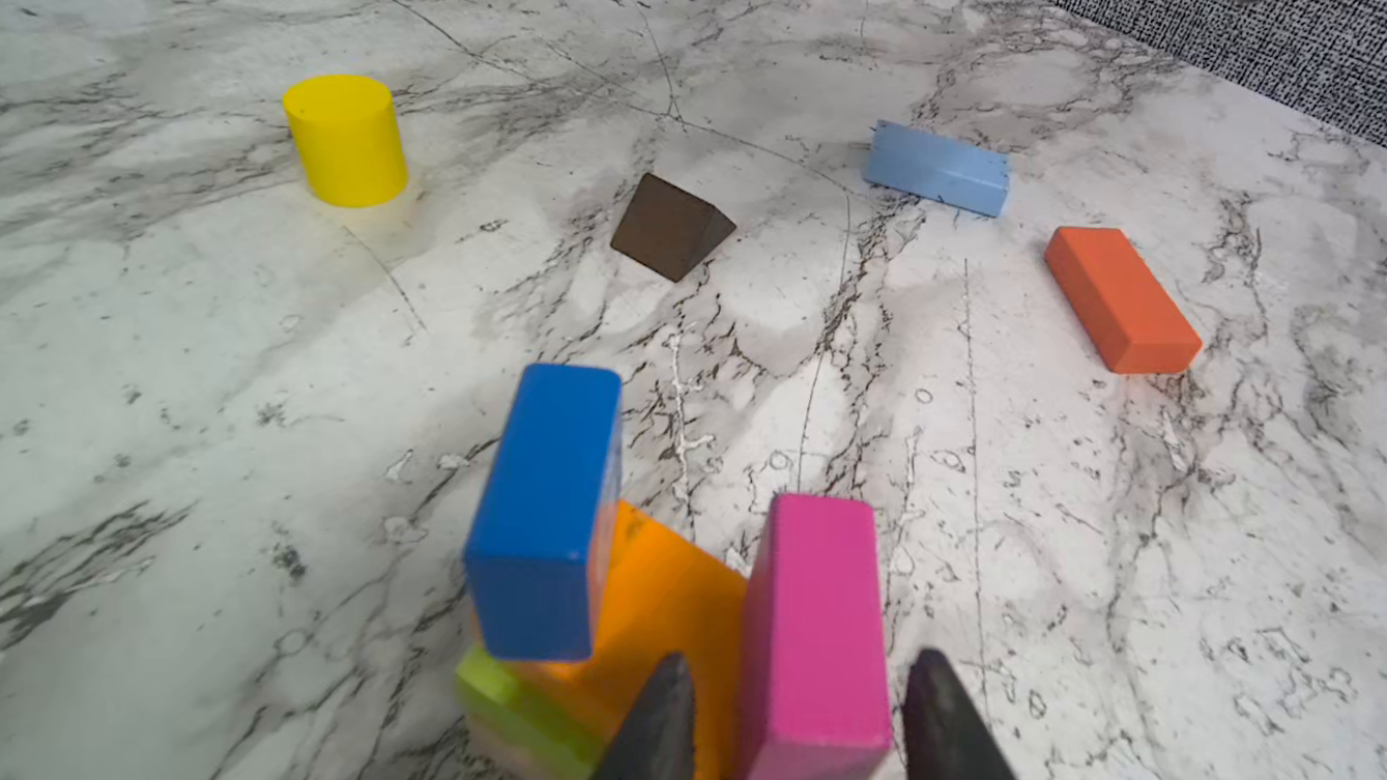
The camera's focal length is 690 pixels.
(1) Depth comparison between the pink block and the orange slab at (1137, 328): which is farther?
Solution: The orange slab
(2) Measure the width of the orange slab at (1137, 328) from the image.
Solution: 3.3 centimeters
(3) how big is the orange slab at (1137, 328) lengthwise
Solution: 6.3 centimeters
(4) What depth would a depth sensor at the camera report for the blue cube at (544, 526)?
Solution: 8.9 centimeters
